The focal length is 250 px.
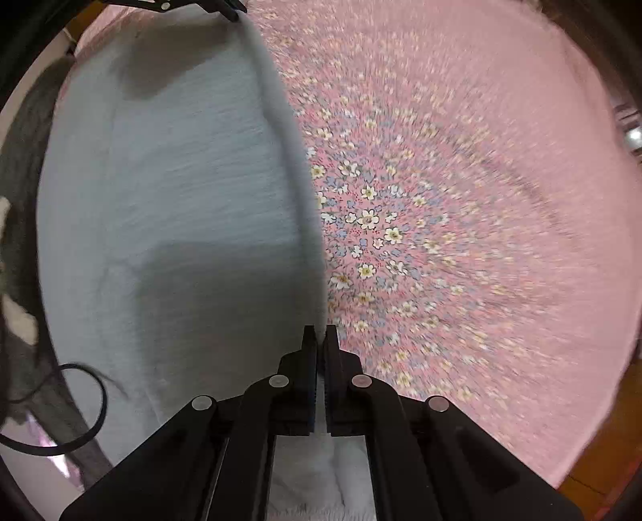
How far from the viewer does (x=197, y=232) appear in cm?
15.6

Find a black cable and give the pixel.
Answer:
[104, 403]

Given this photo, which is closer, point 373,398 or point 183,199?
point 373,398

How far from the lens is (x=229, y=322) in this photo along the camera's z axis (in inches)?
6.01

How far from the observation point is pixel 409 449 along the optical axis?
0.165ft

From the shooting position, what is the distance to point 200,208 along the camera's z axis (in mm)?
157

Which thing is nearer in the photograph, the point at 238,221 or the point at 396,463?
the point at 396,463

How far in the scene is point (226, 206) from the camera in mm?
160

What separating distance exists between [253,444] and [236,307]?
0.360ft

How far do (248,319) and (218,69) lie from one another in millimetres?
243

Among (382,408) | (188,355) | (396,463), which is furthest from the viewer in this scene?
(188,355)

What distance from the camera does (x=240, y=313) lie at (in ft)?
0.505

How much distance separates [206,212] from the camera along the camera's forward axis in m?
0.158

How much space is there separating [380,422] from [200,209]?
6.54 inches

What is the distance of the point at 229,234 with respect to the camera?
6.26 inches

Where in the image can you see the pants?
(180, 192)

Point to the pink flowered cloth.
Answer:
[461,200]

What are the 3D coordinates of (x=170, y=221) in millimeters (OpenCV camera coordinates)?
(-110, -35, 155)

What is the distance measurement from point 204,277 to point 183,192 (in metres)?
0.066

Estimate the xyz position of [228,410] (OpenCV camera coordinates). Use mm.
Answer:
(-32, 50, 72)
